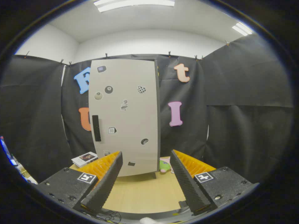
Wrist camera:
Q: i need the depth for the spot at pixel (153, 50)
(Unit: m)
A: About 1.264 m
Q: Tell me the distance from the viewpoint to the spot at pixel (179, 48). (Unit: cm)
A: About 125.9 cm
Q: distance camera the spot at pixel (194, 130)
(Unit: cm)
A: About 123.2 cm
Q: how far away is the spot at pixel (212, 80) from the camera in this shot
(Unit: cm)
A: About 107.5 cm
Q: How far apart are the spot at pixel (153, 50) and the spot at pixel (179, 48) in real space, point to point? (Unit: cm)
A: About 43.1 cm
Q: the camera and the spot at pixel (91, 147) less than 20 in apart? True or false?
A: False
